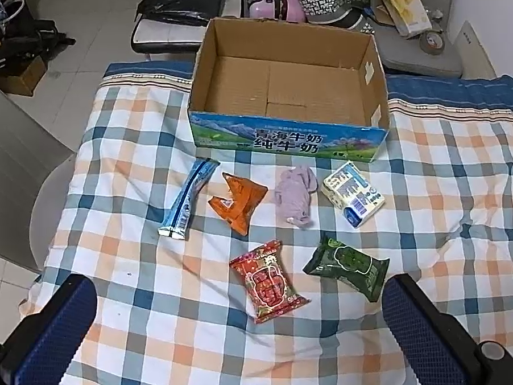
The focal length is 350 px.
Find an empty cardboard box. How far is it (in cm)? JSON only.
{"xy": [286, 129], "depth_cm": 57.3}
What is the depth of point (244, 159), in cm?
64.1
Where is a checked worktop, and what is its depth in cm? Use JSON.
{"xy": [491, 186], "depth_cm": 58.7}
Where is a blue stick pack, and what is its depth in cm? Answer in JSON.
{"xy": [188, 199], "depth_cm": 57.5}
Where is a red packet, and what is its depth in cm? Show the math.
Location: (268, 281)
Edges: (252, 250), (283, 314)
Apparent size = sqrt((283 - 252)^2 + (314 - 250)^2) = 71 px
Real size: about 10.9 cm
Depth = focal length * real size / apparent size = 350 * 10.9 / 71 = 53.7 cm
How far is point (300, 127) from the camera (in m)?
0.562
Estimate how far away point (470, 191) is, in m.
0.592
